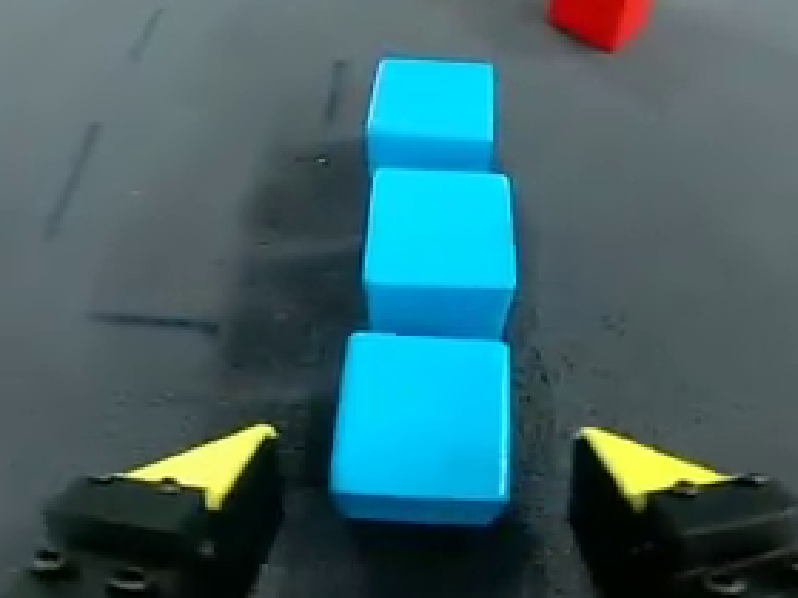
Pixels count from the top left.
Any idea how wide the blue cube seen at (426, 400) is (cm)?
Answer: 3.0
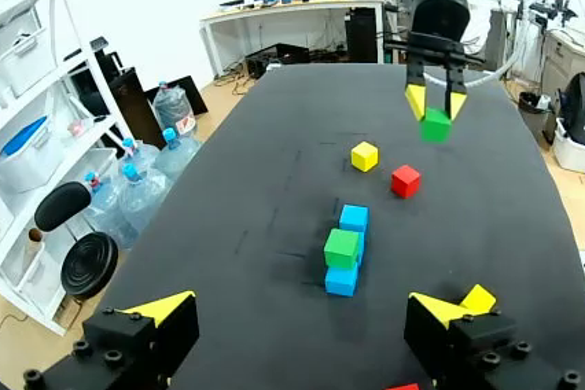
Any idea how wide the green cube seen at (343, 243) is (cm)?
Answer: 3.5
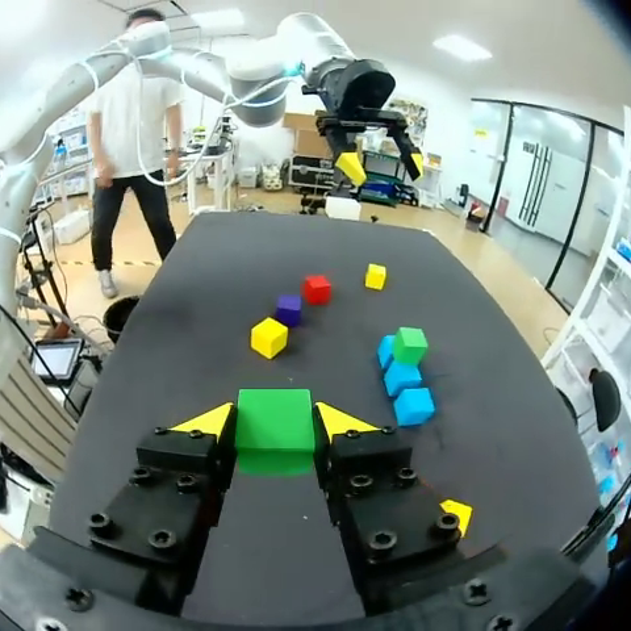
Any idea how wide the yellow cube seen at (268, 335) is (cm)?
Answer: 4.3
